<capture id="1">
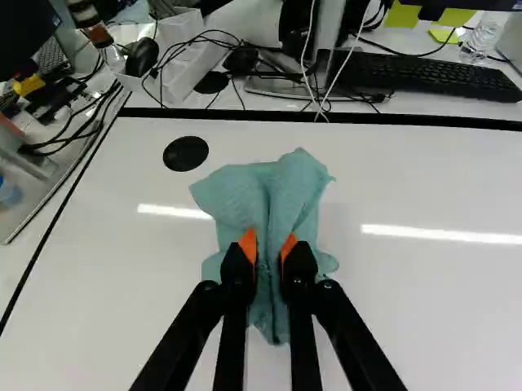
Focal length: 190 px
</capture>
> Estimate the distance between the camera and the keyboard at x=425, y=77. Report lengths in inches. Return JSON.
{"value_in": 16.5}
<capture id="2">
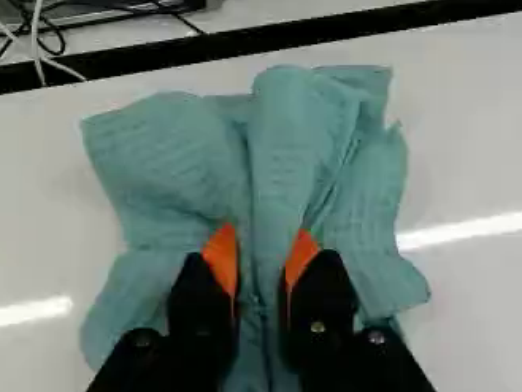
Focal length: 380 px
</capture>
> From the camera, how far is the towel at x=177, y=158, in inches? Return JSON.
{"value_in": 7.5}
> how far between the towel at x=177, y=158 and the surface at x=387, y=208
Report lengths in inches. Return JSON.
{"value_in": 4.4}
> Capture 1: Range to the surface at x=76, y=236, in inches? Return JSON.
{"value_in": 12.0}
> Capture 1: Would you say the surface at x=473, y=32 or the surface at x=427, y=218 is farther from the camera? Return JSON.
{"value": "surface at x=473, y=32"}
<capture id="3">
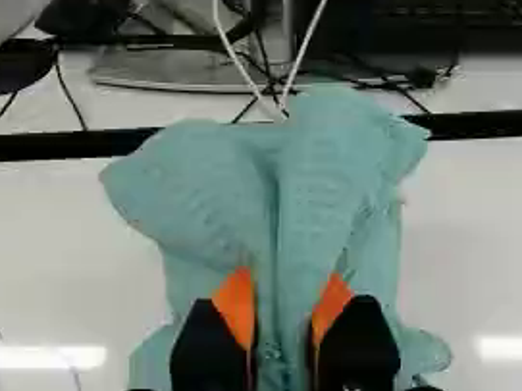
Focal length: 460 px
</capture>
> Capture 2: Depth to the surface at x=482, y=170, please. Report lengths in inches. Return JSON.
{"value_in": 9.1}
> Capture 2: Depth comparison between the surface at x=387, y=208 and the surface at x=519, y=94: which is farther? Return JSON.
{"value": "surface at x=519, y=94"}
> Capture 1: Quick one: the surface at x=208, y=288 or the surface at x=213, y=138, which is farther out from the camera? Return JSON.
{"value": "surface at x=213, y=138"}
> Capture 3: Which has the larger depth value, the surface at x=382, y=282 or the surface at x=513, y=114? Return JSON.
{"value": "surface at x=513, y=114"}
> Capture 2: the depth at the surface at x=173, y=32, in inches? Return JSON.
{"value_in": 11.9}
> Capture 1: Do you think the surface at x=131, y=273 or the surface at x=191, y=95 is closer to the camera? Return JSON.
{"value": "surface at x=131, y=273"}
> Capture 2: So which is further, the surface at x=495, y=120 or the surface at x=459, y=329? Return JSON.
{"value": "surface at x=495, y=120"}
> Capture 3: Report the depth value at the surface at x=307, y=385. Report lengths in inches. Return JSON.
{"value_in": 5.2}
